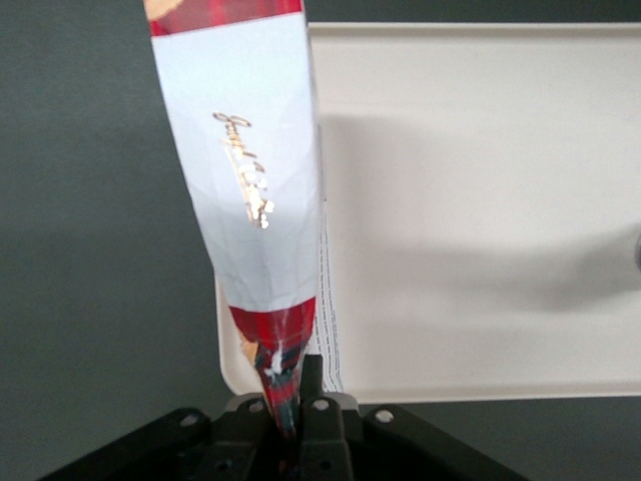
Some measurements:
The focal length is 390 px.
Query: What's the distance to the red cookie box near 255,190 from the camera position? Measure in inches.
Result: 3.7 in.
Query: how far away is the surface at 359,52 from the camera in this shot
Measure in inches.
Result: 10.3 in.
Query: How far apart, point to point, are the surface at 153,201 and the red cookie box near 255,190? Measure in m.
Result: 0.210 m.
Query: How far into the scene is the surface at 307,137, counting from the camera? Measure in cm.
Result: 9.6 cm.
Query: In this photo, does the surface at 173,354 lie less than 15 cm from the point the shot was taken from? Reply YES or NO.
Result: NO.
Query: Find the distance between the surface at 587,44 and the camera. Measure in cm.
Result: 26.6 cm.
